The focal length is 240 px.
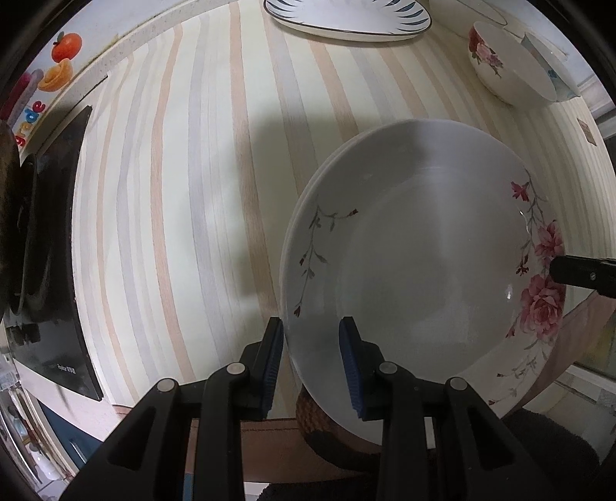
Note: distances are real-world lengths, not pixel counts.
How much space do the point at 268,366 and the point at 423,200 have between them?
0.152 metres

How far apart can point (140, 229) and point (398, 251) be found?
0.240 meters

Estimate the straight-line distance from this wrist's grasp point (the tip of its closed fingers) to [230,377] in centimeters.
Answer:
6.5

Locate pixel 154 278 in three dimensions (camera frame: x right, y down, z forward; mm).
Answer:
(-149, 16, 195)

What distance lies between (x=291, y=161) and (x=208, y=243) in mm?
99

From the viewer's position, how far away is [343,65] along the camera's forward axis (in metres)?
0.191

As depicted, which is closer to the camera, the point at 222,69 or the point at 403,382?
the point at 403,382

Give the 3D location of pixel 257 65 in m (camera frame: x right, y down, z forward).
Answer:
(-0.058, -0.218, 0.195)

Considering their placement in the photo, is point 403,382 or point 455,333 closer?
point 403,382

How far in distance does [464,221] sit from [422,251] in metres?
0.046

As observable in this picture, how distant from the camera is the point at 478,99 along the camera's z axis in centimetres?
18.3

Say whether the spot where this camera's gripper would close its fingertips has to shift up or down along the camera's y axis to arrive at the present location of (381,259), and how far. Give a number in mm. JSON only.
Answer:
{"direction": "up", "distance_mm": 36}

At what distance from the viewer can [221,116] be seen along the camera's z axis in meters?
0.194

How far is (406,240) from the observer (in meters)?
0.167

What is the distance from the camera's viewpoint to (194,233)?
19.3cm

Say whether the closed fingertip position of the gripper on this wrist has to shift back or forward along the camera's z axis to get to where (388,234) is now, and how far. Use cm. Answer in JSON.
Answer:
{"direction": "forward", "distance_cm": 3.4}

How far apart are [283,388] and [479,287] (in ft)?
0.620

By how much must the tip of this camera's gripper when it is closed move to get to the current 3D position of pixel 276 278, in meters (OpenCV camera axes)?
(-0.026, -0.022, 0.059)

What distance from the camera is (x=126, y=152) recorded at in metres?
0.200

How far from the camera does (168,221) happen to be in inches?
7.64

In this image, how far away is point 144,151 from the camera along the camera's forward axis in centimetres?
19.8

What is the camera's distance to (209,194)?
0.631 feet

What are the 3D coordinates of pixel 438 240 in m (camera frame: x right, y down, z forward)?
(0.101, -0.017, 0.168)

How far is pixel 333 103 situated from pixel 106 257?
295mm
